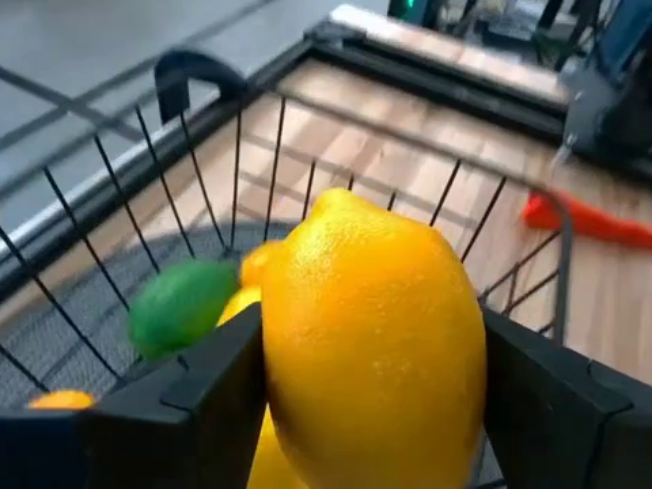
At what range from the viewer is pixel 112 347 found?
0.260 meters

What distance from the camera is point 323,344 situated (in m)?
0.078

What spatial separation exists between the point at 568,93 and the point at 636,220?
213 millimetres

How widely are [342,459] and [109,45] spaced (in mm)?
2540

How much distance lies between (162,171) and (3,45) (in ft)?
7.626

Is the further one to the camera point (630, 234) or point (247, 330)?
point (630, 234)

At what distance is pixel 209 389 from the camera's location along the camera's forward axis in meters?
0.064

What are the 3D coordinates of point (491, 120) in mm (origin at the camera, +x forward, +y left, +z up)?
(478, -181, 136)

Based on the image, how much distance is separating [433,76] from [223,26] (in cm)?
226.5

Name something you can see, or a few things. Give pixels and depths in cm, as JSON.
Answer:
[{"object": "yellow lemon", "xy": [374, 341], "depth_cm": 7.7}]

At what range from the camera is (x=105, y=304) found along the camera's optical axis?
0.278 meters

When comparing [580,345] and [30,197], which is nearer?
[580,345]

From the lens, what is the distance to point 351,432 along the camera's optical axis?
78mm

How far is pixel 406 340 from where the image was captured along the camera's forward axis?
0.078 m

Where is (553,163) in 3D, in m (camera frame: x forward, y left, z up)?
(0.444, -0.233, 0.083)

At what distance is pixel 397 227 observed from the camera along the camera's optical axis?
0.291 feet

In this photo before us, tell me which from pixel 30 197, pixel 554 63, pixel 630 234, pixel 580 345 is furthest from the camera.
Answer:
pixel 554 63

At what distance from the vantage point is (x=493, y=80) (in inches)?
20.24
